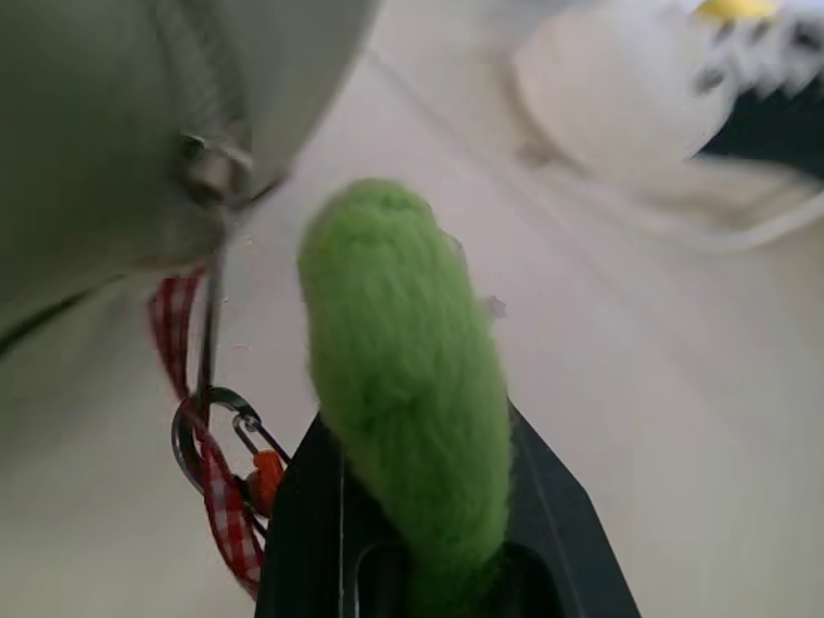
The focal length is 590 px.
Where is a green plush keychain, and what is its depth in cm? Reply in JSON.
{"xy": [404, 364], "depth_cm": 5.7}
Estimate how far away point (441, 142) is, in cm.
30.8
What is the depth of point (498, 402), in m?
0.064
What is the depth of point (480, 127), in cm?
32.8
